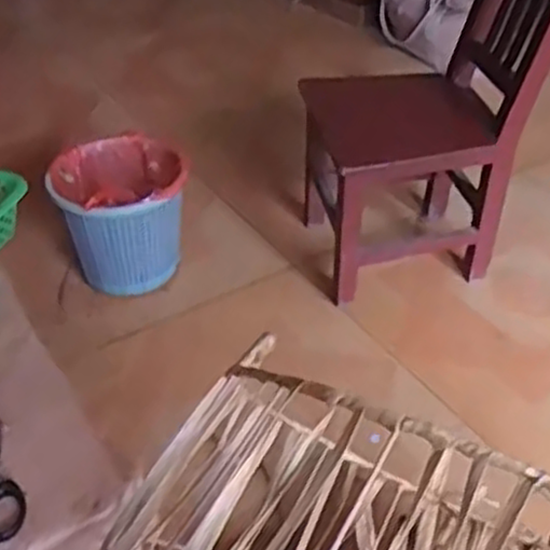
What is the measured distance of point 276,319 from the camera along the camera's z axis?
1373 millimetres

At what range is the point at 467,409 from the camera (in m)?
1.258

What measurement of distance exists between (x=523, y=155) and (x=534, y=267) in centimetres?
30.7

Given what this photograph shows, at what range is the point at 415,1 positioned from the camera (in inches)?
79.79

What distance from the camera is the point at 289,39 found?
217.3 cm

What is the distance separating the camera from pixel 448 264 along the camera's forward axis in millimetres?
1439

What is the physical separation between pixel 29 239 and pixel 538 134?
1.075 meters

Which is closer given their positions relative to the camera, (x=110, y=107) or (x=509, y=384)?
(x=509, y=384)

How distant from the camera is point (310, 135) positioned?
4.940 feet

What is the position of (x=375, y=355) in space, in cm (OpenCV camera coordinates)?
(16.8, 13.5, 131.6)

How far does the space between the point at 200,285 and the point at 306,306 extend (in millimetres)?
225

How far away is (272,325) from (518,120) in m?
0.524

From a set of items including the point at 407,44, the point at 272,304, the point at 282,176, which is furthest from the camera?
the point at 407,44

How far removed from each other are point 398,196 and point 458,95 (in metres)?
0.245

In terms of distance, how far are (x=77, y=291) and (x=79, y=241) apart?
0.121 m

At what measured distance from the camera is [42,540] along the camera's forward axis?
555mm

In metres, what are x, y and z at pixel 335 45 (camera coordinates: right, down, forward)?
(0.168, -0.637, 2.153)

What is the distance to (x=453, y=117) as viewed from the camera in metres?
1.436

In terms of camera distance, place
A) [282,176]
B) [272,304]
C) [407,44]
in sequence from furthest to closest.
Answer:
[407,44], [282,176], [272,304]

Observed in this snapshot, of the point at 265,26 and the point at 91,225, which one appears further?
the point at 265,26

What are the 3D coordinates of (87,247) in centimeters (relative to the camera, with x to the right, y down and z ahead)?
(-31.3, -4.6, 127.5)

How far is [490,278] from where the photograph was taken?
1417 millimetres

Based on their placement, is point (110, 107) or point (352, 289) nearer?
point (352, 289)
